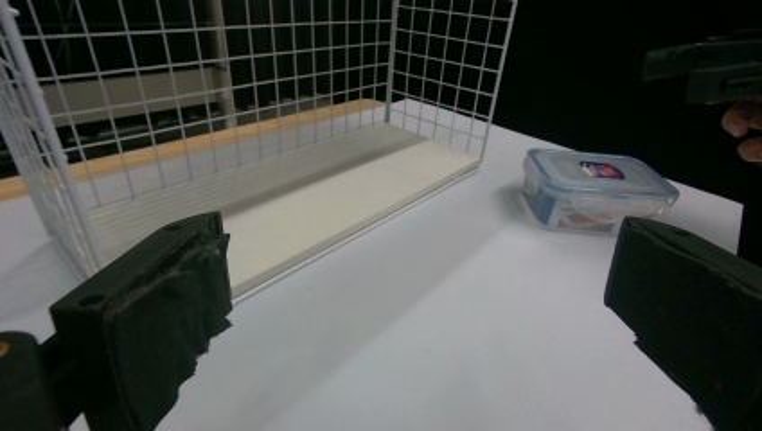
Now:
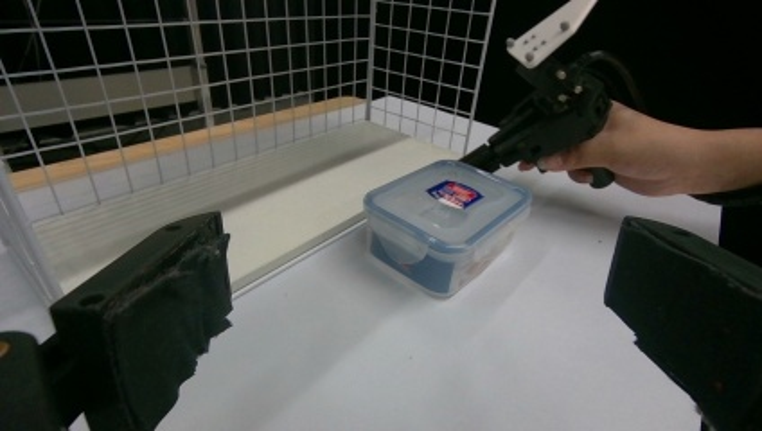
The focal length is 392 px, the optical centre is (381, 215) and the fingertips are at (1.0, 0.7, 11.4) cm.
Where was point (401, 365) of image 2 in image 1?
[416, 358]
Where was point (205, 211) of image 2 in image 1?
[220, 209]
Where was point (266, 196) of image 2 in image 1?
[289, 194]
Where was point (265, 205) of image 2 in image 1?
[287, 203]
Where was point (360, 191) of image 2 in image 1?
[378, 191]
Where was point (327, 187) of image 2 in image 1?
[348, 187]
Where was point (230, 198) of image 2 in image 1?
[254, 195]
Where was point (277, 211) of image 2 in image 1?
[299, 208]
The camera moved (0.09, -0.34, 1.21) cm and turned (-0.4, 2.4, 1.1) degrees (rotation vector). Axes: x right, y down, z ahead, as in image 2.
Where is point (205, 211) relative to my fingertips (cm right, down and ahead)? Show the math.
Match in image 1: (220, 209)
Lens distortion: small
Corrected for the turn = (220, 209) rotated by (0.4, -2.4, -1.1) degrees = (200, 209)
Parallax in x = 200 − 205 = -5 px, too small to triangulate
Estimated depth ≈ 32.5 cm
Right of the camera = (x − centre x) × depth / focal length = (205 − 381) × 32.5 / 392 = -14.6 cm
Down from the camera = (y − centre y) × depth / focal length = (211 − 215) × 32.5 / 392 = -0.3 cm
Offset = (right, down, depth) − fingertips = (-14.6, -0.3, 32.5) − (1.0, 0.7, 11.4) = (-15.6, -1.0, 21.1) cm
Between the fingers? no
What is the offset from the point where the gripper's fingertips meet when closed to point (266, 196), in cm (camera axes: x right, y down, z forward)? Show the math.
Match in image 1: (289, 194)
Lens distortion: small
Corrected for the turn = (289, 194) rotated by (0.4, -2.4, -1.1) degrees = (271, 193)
Parallax in x = 271 − 266 = 5 px, too small to triangulate
Estimated depth ≈ 34.9 cm
Right of the camera = (x − centre x) × depth / focal length = (266 − 381) × 34.9 / 392 = -10.2 cm
Down from the camera = (y − centre y) × depth / focal length = (196 − 215) × 34.9 / 392 = -1.7 cm
Offset = (right, down, depth) − fingertips = (-10.2, -1.7, 34.9) − (1.0, 0.7, 11.4) = (-11.2, -2.4, 23.5) cm
Between the fingers? no
